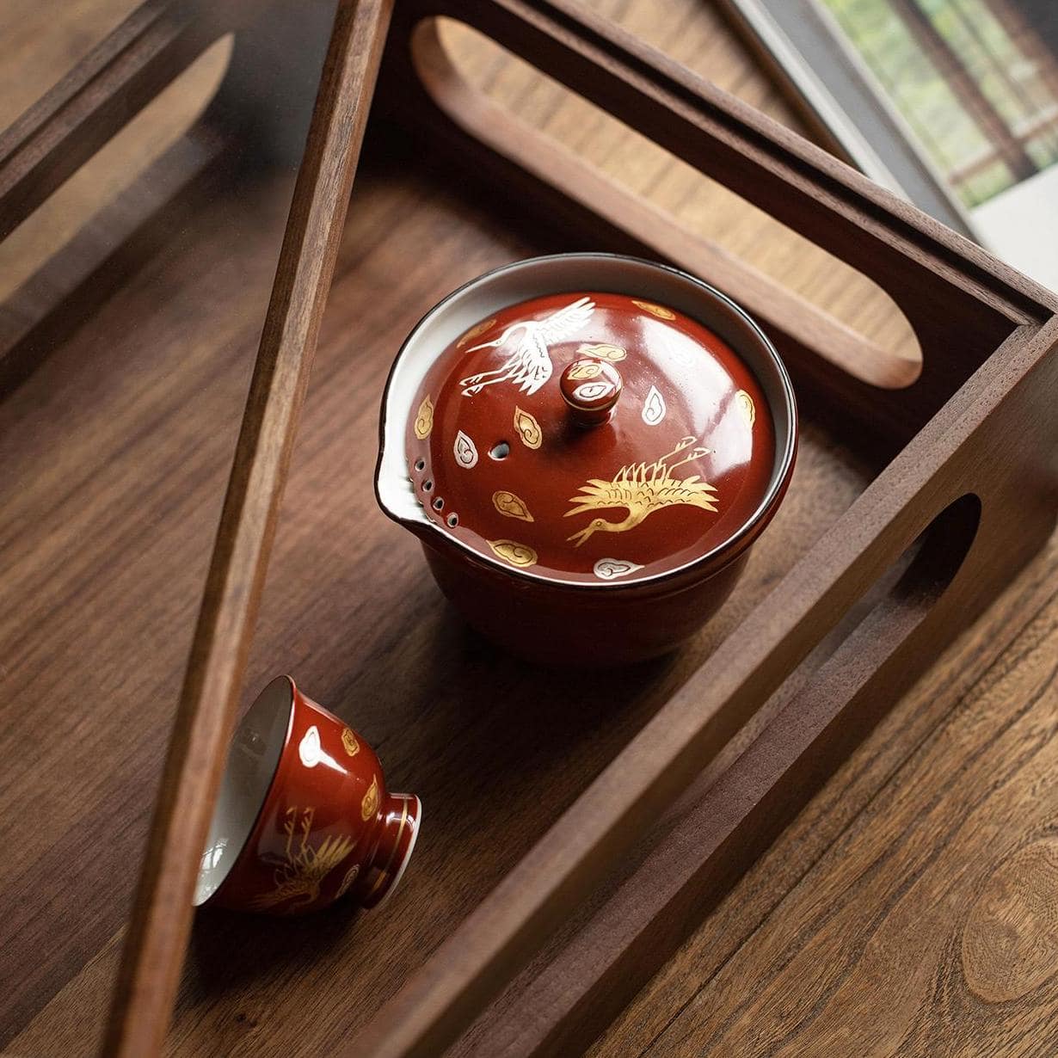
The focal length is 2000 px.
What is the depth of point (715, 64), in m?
0.655
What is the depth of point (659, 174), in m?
0.635
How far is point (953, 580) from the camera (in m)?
0.521
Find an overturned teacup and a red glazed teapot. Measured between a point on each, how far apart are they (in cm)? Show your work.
Overturned teacup: at (303, 814), depth ≈ 47.1 cm
Red glazed teapot: at (585, 454), depth ≈ 47.0 cm
Difference in the image plane ≈ 10.7 cm
Depth difference = 47.1 − 47.0 = 0.1 cm
Total distance = √(difference in the image plane² + depth difference²) = √(10.7² + 0.1²) = 10.7 cm
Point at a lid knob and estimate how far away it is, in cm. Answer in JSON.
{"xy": [590, 390], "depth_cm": 46.0}
